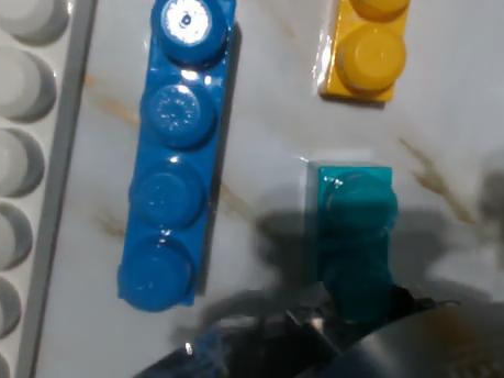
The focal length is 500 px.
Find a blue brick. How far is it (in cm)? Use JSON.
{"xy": [192, 17], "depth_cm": 18.4}
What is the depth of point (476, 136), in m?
0.249
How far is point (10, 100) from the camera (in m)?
0.203
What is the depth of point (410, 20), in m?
0.241
